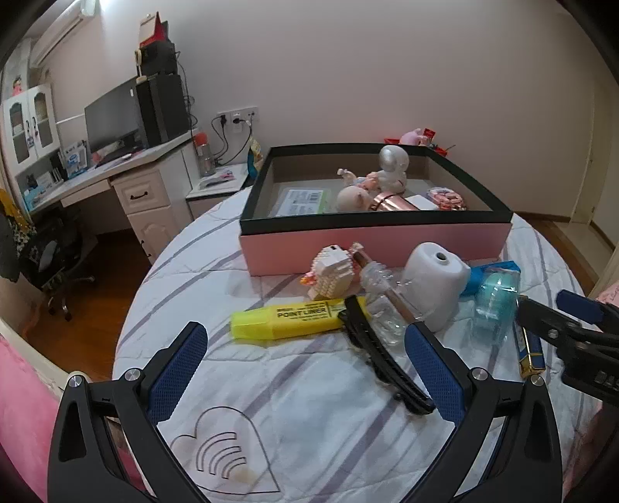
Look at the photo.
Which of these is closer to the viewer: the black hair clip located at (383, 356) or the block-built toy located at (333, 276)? It looks like the black hair clip is nearer.
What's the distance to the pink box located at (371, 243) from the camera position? I'd say 19.4 cm.
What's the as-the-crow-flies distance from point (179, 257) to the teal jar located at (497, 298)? It's about 30.0 cm.
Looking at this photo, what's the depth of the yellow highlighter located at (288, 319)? About 16.0 cm.
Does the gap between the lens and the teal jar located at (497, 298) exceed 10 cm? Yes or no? Yes.
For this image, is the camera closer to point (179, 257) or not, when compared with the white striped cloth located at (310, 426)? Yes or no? No.
